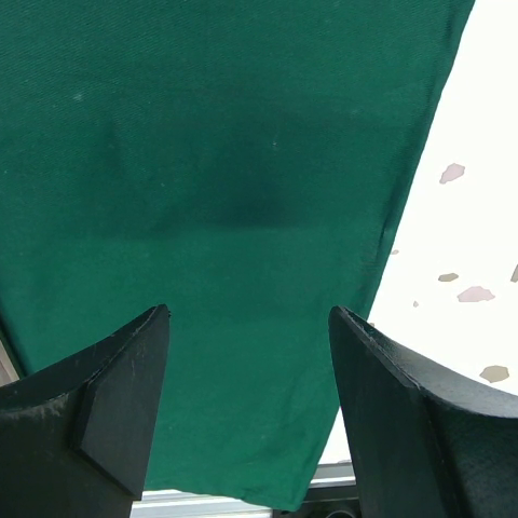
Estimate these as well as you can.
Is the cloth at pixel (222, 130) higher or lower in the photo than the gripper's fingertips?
higher
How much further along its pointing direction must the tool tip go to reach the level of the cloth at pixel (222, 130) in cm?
5.8
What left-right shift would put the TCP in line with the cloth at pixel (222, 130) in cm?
left 1.0
